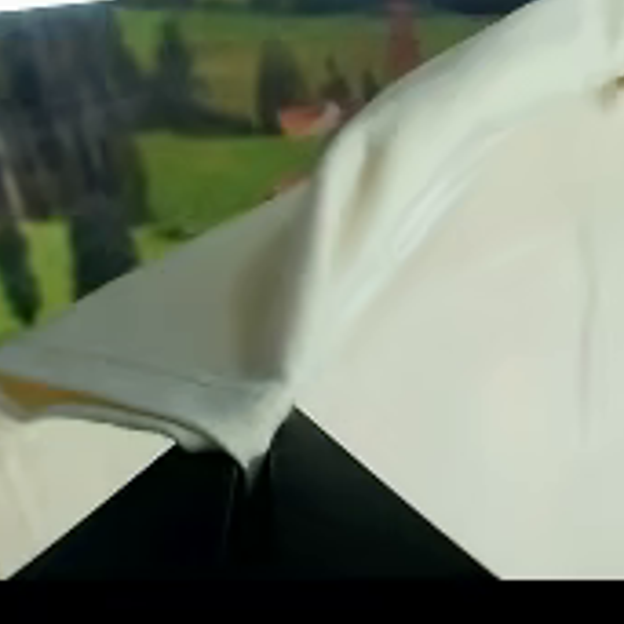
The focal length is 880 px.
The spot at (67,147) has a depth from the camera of 24.9cm.
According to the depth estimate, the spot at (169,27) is 26.8cm from the camera.
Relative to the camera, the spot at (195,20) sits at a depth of 27.4cm.
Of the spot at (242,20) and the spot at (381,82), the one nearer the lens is the spot at (242,20).
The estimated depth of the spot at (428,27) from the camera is 35.1cm.
